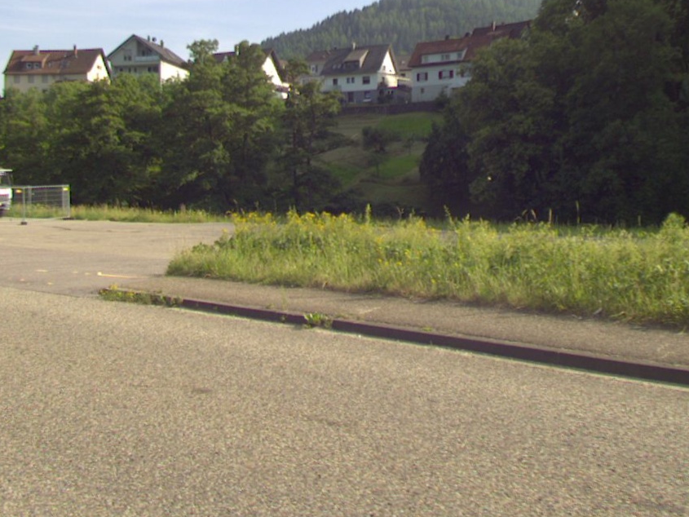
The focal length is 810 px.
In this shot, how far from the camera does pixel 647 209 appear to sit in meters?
69.2

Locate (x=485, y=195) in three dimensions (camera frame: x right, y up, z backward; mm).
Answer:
(13526, 5958, -77948)

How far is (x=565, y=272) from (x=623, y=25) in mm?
68154

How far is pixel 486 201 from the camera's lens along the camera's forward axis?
77.5m

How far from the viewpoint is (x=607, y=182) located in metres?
67.6

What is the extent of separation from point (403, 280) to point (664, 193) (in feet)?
219

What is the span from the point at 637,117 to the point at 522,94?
10.6 m

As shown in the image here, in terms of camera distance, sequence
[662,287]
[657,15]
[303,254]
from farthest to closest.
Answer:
[657,15], [303,254], [662,287]

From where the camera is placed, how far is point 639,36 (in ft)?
224

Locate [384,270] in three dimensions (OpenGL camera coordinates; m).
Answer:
(0.46, -0.11, -9.38)

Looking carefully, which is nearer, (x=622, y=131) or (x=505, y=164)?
(x=622, y=131)

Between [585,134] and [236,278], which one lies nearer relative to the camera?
[236,278]

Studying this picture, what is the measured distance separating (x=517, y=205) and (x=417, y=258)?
236 ft

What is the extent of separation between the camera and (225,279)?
34.8 ft

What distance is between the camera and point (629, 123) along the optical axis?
72068 millimetres

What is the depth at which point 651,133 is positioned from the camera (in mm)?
67568

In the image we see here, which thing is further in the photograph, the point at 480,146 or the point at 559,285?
the point at 480,146

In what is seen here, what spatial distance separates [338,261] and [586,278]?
343 centimetres

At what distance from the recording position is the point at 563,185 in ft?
247

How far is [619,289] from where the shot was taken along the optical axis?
7.87 metres

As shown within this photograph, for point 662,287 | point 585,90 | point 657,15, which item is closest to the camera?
point 662,287

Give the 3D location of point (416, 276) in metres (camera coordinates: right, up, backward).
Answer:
(0.83, -0.19, -9.46)

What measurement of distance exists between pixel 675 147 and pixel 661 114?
12.6 metres
